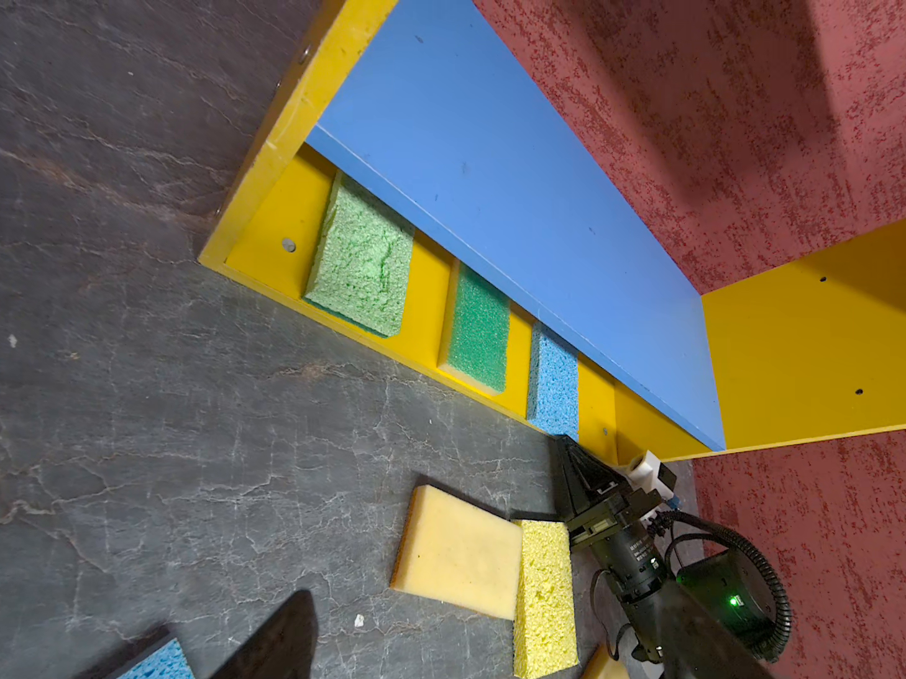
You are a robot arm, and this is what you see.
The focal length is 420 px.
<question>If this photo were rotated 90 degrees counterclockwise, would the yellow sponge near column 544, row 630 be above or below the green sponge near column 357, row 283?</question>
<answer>Above</answer>
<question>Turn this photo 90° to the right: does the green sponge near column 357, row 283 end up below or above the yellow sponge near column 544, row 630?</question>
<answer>Above</answer>
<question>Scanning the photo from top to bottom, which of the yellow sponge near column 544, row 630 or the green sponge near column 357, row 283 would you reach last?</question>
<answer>The yellow sponge</answer>
